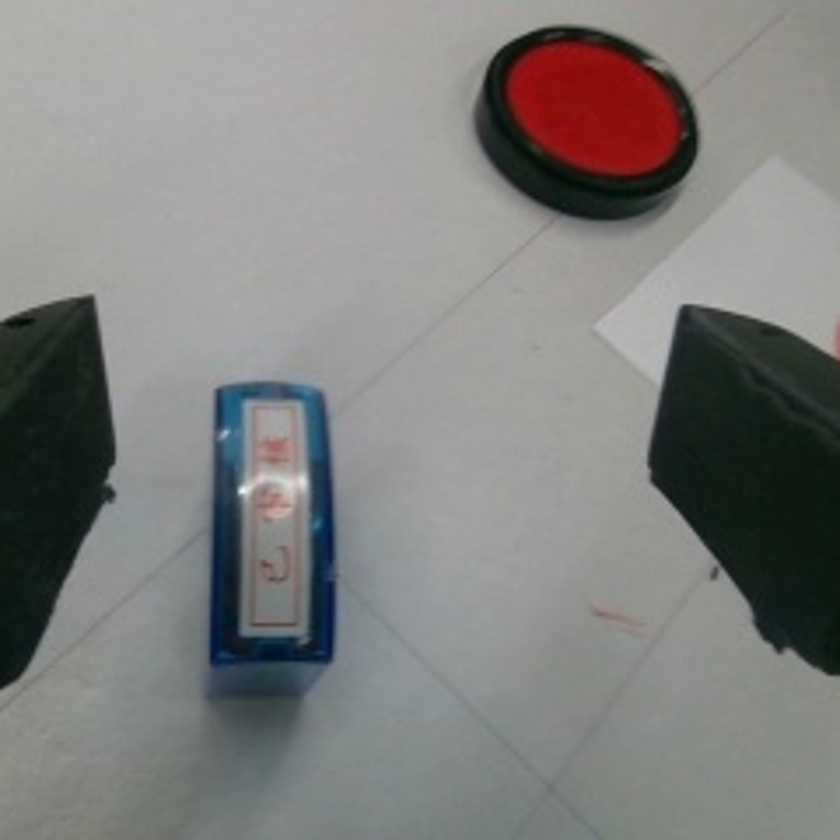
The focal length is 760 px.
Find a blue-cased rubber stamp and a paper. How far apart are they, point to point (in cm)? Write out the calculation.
Blue-cased rubber stamp: at (274, 607), depth ≈ 12.9 cm
Paper: at (782, 260), depth ≈ 23.3 cm
Offset across the image ≈ 16.9 cm
Depth offset = 23.3 − 12.9 = 10.4 cm
Distance = √(offset across the image² + depth offset²) = √(16.9² + 10.4²) = 19.8 cm
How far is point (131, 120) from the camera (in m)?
0.22
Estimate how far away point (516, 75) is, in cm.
23.3
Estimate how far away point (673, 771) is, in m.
0.17
